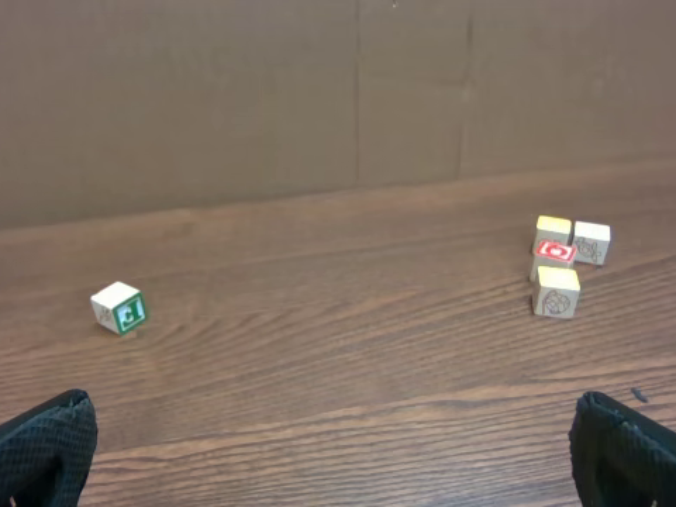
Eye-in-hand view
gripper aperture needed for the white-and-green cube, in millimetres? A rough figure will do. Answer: 41 millimetres
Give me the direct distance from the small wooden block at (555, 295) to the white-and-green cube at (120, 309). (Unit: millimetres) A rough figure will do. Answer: 351 millimetres
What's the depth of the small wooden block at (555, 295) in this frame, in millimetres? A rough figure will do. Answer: 364 millimetres
